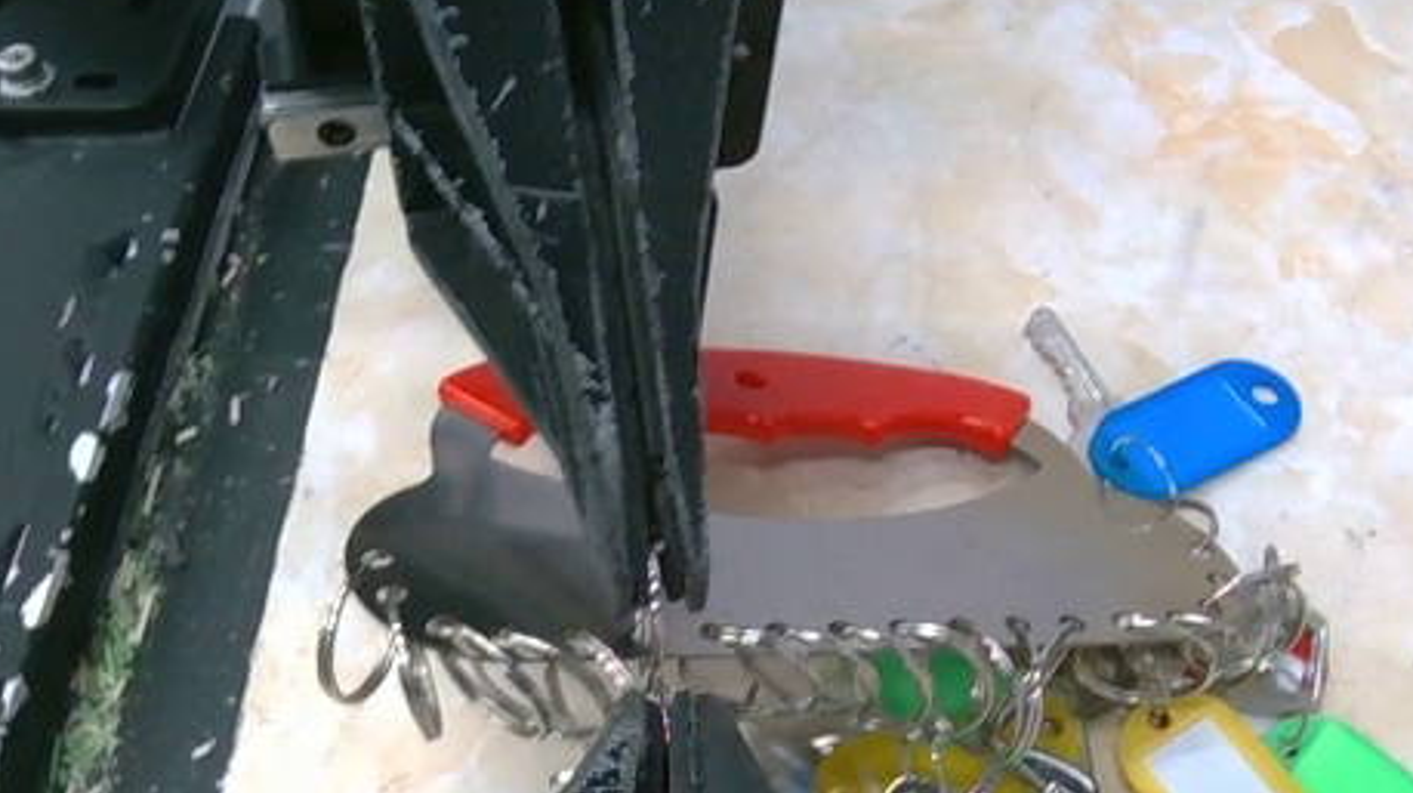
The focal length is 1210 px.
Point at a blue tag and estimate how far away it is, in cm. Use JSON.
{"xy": [1226, 411], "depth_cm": 24.3}
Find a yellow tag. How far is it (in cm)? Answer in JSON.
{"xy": [1198, 766], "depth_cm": 20.4}
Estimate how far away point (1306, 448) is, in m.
0.245
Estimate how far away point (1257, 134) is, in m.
0.293
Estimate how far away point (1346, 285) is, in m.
0.268
